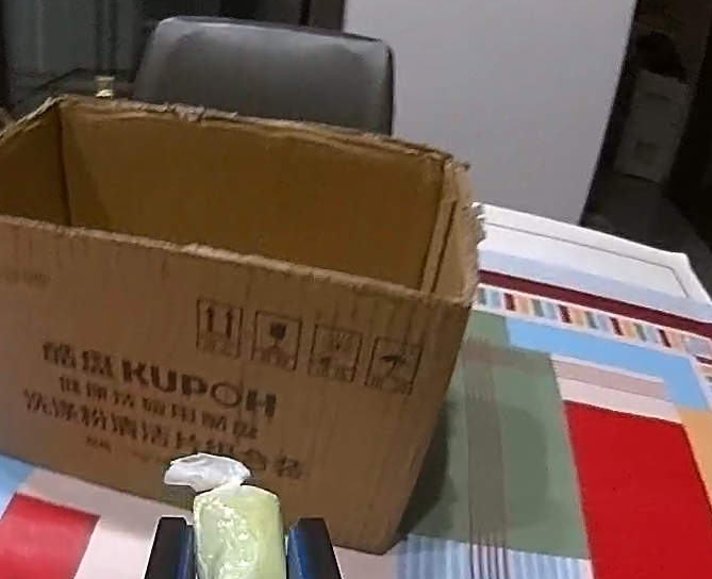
<question>So is point x=62, y=535 further from the camera than 65 cm, would you say?</question>
<answer>No</answer>
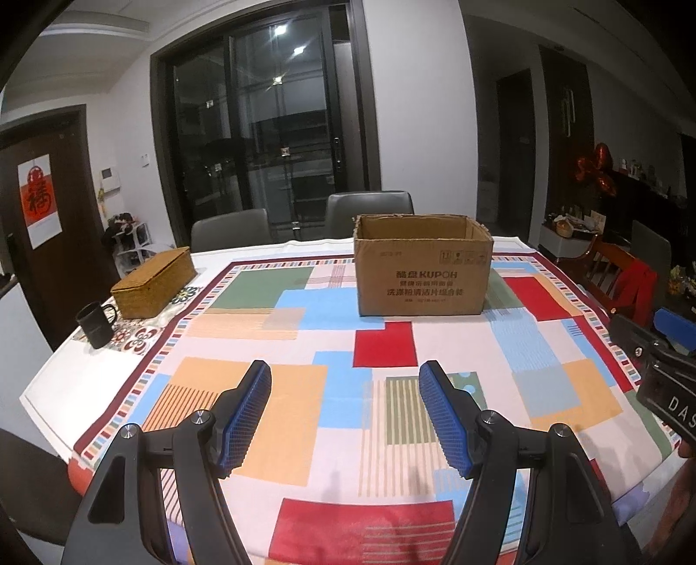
<question>So is point x=555, y=405 further from the camera than 44 cm, would you say?</question>
<answer>No</answer>
